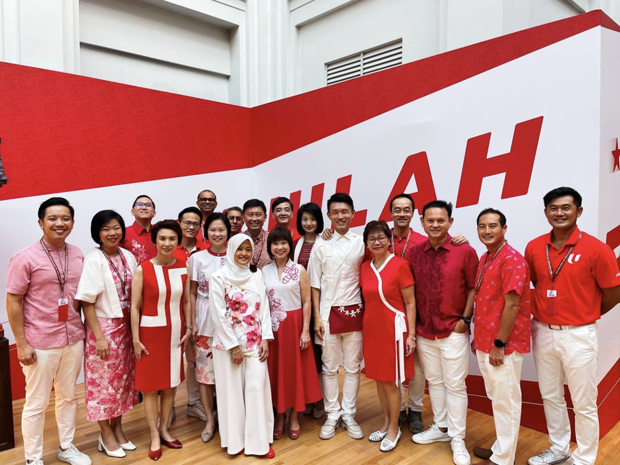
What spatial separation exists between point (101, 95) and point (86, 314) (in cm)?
241

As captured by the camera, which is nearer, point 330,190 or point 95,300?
point 95,300

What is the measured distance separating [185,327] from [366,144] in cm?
226

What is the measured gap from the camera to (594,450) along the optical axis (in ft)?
7.87

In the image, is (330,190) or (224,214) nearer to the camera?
(224,214)

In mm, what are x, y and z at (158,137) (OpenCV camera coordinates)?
(-1526, -954, 4586)

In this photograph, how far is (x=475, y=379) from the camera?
3439 mm

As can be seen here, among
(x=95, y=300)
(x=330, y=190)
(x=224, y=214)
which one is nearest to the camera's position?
(x=95, y=300)

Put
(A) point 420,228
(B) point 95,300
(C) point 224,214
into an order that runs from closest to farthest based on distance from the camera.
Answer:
(B) point 95,300
(C) point 224,214
(A) point 420,228

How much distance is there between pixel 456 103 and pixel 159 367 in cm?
278

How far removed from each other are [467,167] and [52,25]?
14.5ft

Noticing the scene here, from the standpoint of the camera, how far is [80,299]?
2576 millimetres

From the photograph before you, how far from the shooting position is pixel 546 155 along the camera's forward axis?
299 cm

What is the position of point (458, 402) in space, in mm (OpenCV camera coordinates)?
(877, 999, 2680)

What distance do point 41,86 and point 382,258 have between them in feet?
10.5

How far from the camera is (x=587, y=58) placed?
9.18ft

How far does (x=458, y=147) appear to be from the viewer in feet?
11.3

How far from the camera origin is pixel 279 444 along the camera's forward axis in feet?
9.46

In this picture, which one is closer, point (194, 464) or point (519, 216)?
point (194, 464)

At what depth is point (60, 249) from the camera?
2619 mm

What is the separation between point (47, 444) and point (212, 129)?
3318 mm

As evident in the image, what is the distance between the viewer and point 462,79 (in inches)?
134

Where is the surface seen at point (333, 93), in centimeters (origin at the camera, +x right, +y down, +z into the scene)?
(23, -134, 438)
